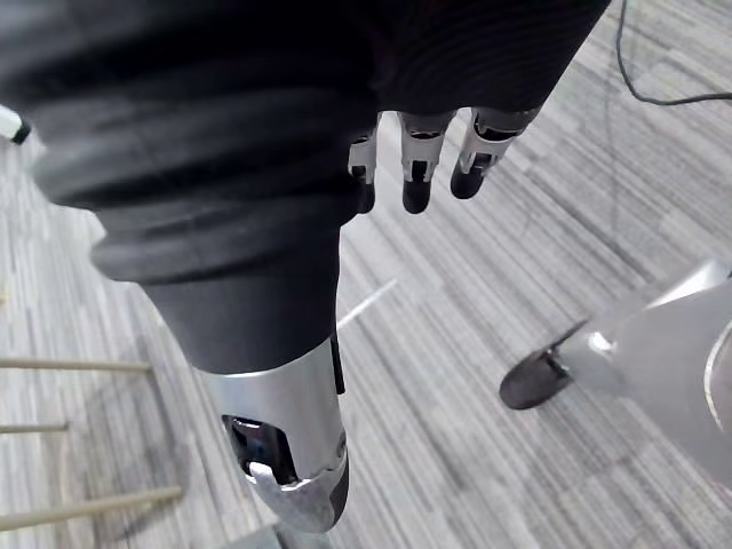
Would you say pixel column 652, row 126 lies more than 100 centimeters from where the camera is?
Nope.
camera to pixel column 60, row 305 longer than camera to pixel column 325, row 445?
Yep.
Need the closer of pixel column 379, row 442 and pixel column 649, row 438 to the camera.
In the comparison between pixel column 379, row 442 and pixel column 649, row 438, the closer to the camera is pixel column 649, row 438.
